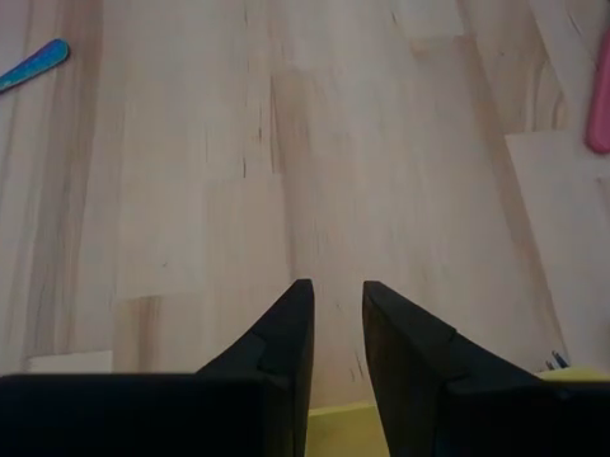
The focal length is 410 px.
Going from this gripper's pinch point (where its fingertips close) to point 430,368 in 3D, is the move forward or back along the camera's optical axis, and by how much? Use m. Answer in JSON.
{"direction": "back", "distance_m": 0.045}

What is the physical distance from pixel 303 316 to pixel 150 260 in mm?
167

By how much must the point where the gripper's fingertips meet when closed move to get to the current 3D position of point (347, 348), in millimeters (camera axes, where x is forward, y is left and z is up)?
(100, -10, -41)

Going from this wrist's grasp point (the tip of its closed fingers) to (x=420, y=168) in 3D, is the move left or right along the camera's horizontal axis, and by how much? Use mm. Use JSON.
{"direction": "right", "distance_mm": 57}

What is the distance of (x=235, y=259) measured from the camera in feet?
0.739

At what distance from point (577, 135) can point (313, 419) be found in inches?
9.04

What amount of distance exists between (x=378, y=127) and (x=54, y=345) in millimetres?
217

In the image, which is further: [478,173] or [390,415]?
[478,173]

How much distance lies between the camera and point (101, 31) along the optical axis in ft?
0.912

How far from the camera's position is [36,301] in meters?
0.218

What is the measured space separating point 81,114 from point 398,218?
0.204 meters

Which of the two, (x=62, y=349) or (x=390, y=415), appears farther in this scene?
(x=62, y=349)

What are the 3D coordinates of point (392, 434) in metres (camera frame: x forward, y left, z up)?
(0.082, -0.018, -0.042)

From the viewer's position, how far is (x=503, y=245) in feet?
0.747

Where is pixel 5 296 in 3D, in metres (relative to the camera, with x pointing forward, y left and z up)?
(0.219, 0.159, -0.036)

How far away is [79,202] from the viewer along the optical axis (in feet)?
0.776

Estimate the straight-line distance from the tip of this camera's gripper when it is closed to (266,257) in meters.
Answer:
0.121

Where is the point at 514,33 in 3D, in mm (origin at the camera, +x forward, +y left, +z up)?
(278, -143, 133)

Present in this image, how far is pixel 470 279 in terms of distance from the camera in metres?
0.221

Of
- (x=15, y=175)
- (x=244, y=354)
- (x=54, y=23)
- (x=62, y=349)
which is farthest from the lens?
(x=54, y=23)

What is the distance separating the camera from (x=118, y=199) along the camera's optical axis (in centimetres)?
23.7

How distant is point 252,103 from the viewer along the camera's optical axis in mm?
259

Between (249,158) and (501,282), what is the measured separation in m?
0.159

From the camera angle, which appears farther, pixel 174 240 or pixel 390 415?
pixel 174 240

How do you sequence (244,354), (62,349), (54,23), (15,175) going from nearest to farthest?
(244,354) < (62,349) < (15,175) < (54,23)

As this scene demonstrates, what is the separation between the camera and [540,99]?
0.260m

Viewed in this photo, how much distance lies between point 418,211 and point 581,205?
0.096m
